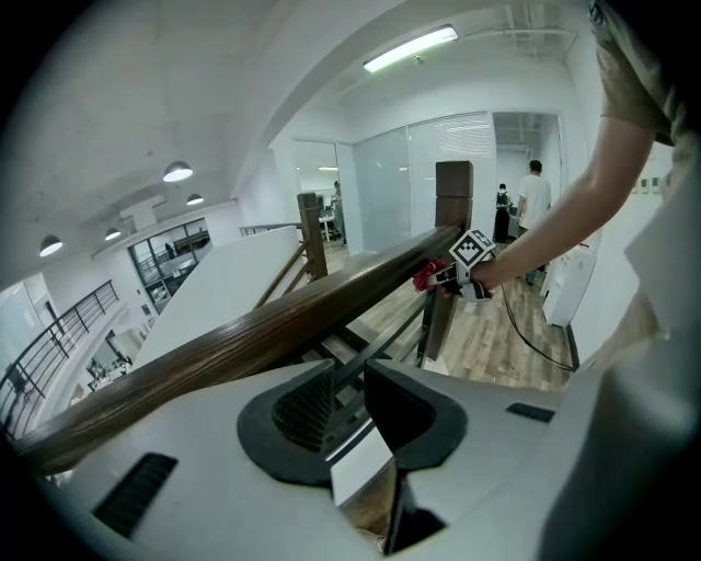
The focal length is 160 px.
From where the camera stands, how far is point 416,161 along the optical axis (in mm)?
2283

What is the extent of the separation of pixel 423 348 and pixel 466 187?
78.4 cm

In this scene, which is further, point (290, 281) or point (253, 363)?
point (290, 281)

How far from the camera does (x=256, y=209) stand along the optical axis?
373.9cm

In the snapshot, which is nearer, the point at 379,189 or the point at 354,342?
the point at 354,342

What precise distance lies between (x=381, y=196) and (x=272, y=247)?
7.896 ft

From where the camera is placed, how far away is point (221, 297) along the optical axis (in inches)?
53.91

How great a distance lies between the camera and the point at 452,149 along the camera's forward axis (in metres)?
1.82

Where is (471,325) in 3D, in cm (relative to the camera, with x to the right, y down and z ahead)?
(123.4, 49.7, 145.2)

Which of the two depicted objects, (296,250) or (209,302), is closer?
(209,302)

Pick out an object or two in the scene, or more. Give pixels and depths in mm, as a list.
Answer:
- cloth (426, 274): 434 mm
- rail (274, 323): 194 mm

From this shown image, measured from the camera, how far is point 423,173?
229.9cm

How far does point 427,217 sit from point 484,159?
124.8cm

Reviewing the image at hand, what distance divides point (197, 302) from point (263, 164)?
2671mm

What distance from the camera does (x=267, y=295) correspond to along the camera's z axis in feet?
5.35

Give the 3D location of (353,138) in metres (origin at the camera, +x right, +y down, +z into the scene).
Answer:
(0.034, -2.866, 2.812)

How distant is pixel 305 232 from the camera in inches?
68.80

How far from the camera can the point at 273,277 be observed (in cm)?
167.9
